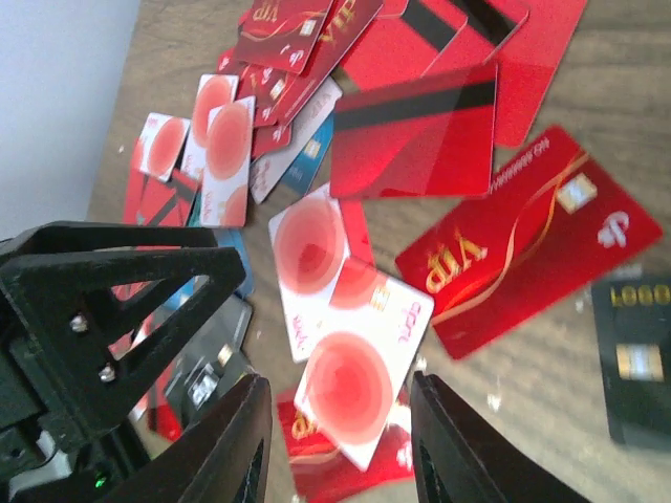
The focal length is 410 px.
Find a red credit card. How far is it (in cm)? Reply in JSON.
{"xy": [415, 138], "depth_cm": 18.7}
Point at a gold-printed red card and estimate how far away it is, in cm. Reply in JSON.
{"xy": [280, 31], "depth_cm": 25.2}
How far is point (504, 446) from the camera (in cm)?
6.1
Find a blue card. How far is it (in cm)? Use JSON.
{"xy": [299, 177], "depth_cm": 23.8}
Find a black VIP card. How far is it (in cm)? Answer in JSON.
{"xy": [632, 308], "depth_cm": 12.9}
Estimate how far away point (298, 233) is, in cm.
23.3
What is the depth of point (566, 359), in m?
0.140
